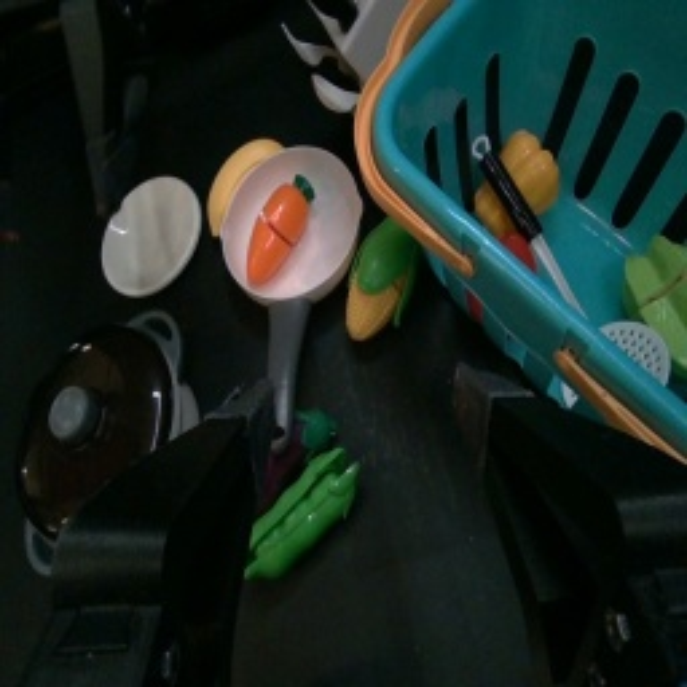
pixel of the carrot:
(x=280, y=216)
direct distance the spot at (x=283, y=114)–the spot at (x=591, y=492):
43.7 centimetres
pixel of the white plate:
(x=151, y=237)
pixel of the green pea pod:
(x=301, y=497)
